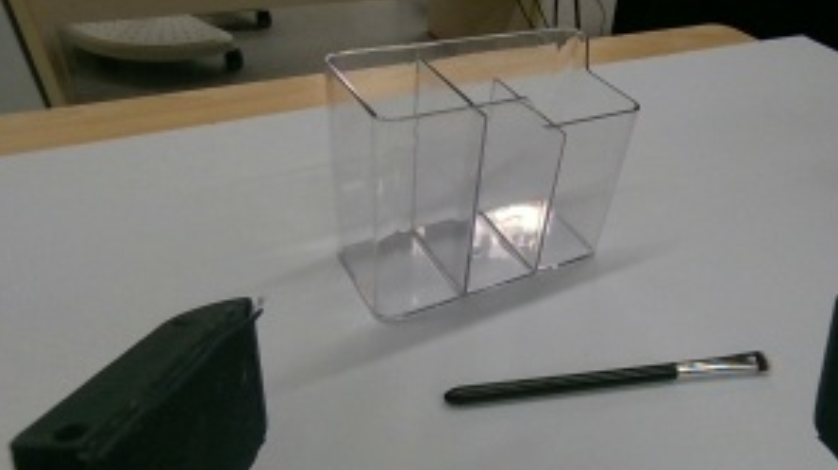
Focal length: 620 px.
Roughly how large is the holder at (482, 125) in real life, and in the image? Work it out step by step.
True span ≈ 13.0 cm
Edges: (336, 188), (620, 157)
Span in pixels = sqrt((620 - 336)^2 + (188 - 157)^2) = 286 px
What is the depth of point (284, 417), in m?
0.24
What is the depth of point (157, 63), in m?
1.75
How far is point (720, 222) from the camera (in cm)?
36.8
